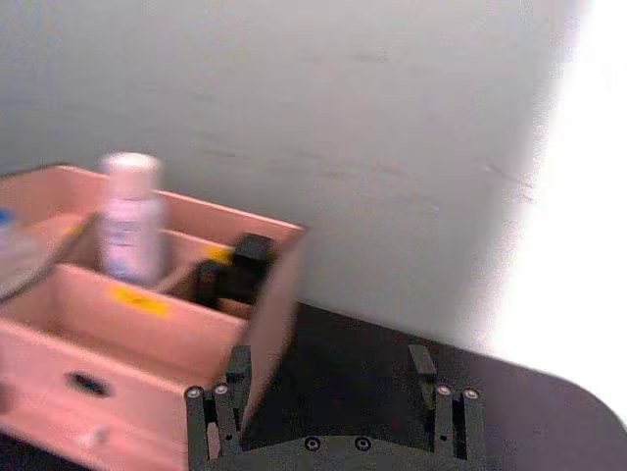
Between point <31, 207> and point <116, 271>, the lens is nearest to point <116, 271>.
The distance from the camera to point <108, 72> is 45cm.
The distance from the camera to point <258, 422> is 32cm.
The camera depth at point <533, 307> is 43cm.
Judging by eye, point <240, 307> is 29cm from the camera.
